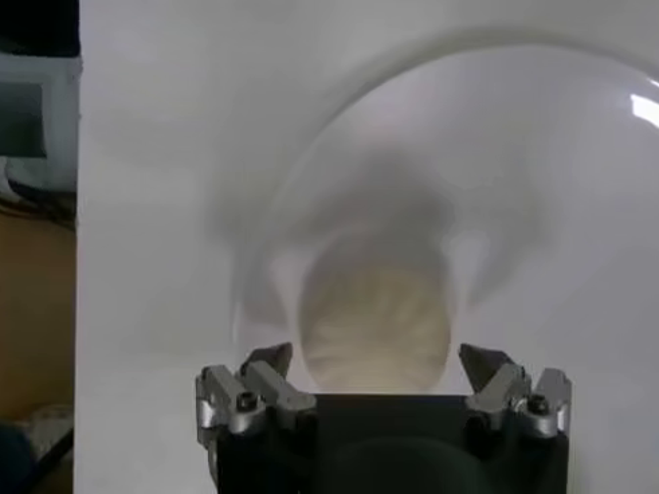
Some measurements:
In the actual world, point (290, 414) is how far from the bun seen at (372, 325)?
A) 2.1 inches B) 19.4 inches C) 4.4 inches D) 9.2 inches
C

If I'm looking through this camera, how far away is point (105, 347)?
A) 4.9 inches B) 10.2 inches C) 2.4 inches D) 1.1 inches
B

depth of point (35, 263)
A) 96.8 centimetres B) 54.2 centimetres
A

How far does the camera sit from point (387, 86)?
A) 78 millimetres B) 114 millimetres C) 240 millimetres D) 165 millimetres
C

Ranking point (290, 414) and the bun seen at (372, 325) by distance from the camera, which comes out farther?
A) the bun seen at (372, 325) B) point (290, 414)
A

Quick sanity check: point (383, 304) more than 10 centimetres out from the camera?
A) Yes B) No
A

